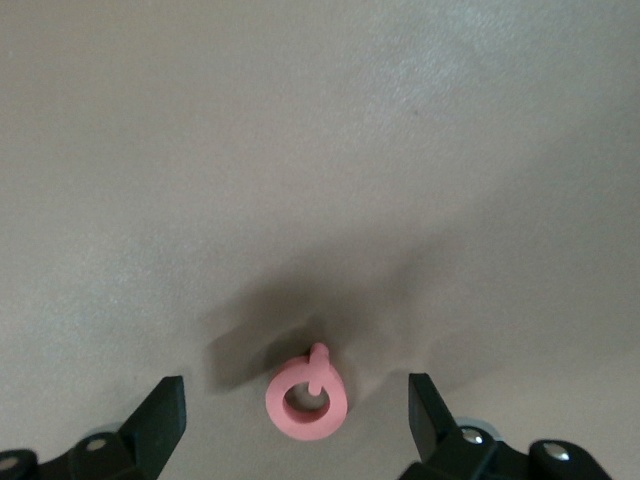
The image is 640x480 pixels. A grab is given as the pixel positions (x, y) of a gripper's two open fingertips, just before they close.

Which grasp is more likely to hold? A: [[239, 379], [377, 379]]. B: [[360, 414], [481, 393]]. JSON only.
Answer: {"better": "A", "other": "misses"}

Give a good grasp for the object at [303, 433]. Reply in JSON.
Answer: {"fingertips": [[243, 377], [373, 400]]}

